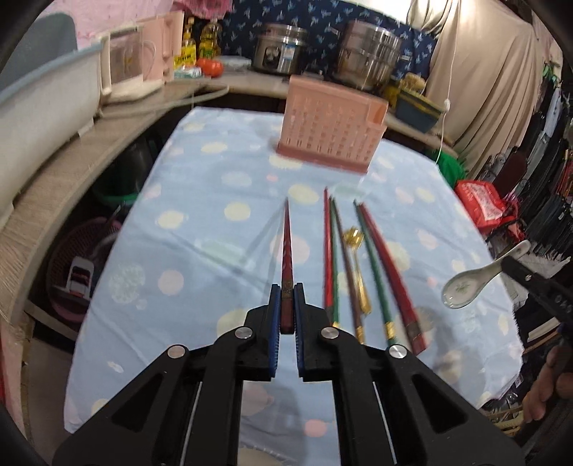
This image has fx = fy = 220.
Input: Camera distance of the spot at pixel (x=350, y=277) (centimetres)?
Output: 24.6 centimetres.
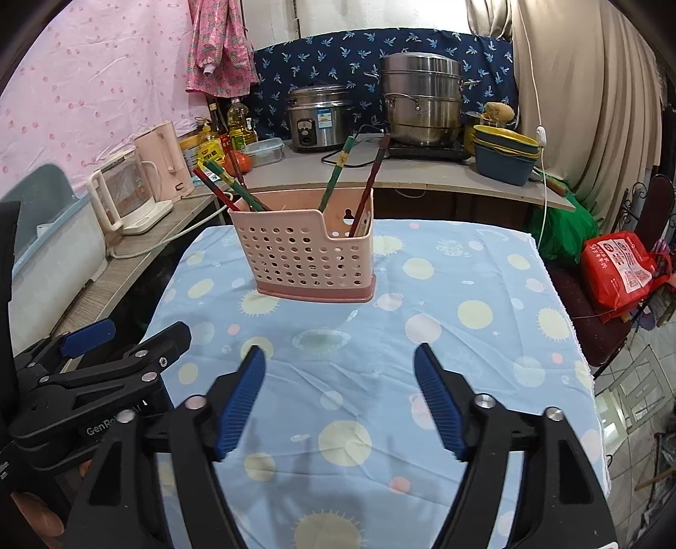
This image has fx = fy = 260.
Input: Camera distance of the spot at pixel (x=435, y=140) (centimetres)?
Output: 70.8 centimetres.
